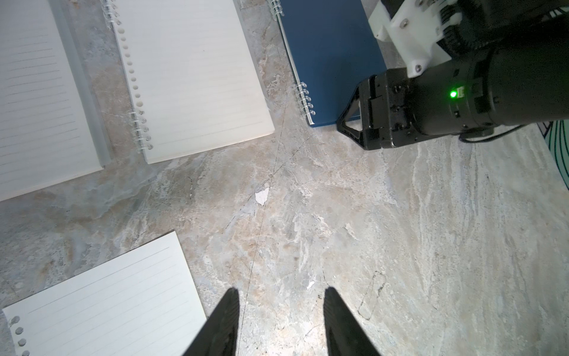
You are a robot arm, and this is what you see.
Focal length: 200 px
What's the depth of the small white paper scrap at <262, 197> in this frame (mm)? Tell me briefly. Looks like 240 mm.
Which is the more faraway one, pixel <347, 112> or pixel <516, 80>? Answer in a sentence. Pixel <347, 112> is the more distant one.
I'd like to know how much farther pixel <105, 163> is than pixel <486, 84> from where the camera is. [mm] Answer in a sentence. It's 73 mm farther away.
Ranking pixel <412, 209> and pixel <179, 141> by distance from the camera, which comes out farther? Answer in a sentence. Pixel <412, 209> is further away.
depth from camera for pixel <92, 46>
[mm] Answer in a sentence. Its depth is about 229 mm.
